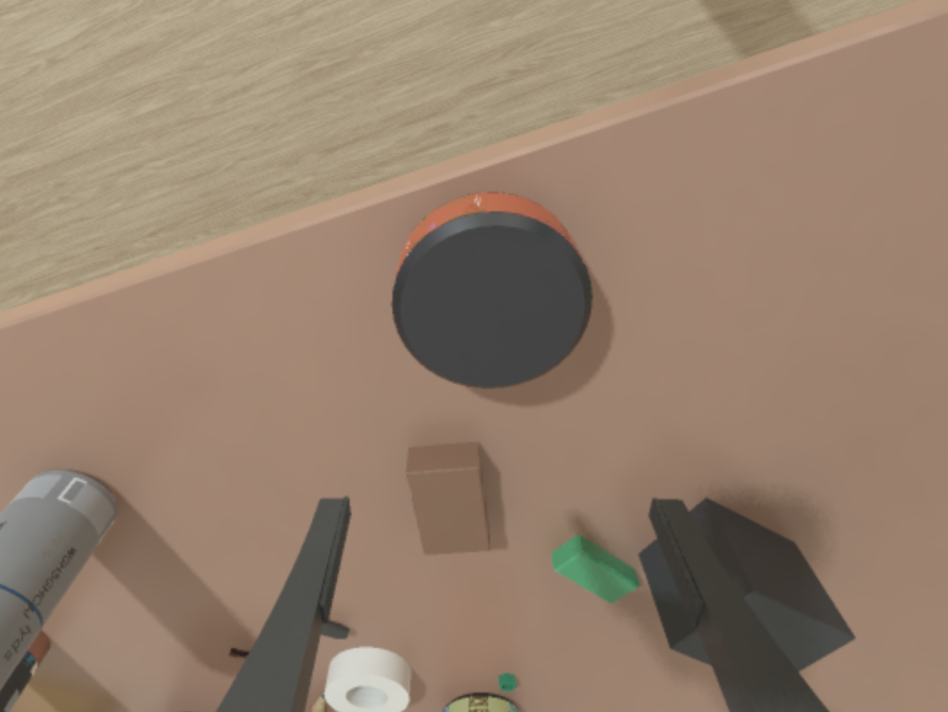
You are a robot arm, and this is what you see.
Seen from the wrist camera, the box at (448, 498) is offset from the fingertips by 1.3 centimetres to the left.
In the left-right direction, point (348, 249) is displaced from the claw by 5.9 centimetres to the left.
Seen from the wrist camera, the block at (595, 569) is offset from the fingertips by 7.9 centimetres to the right.
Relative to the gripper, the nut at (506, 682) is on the right.
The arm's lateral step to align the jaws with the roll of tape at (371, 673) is 6.8 centimetres to the left.
